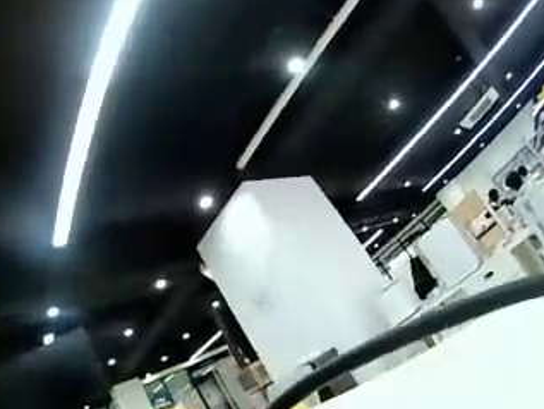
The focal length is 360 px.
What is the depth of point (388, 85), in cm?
350.2
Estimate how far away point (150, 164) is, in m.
2.919
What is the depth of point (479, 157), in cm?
506.4
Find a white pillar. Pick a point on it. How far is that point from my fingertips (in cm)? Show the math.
Where the fingertips would meet: pixel (264, 388), depth ≈ 12.8 cm
White pillar: pixel (299, 280), depth ≈ 289.9 cm
Forward = object depth − fingertip depth = 289.9 − 12.8 = 277.1 cm
Right of the fingertips ≈ 52.0 cm
Down from the fingertips ≈ 27.1 cm
Distance = √(forward² + right² + down²) = √(277.1² + 52.0² + 27.1²) = 283.2 cm
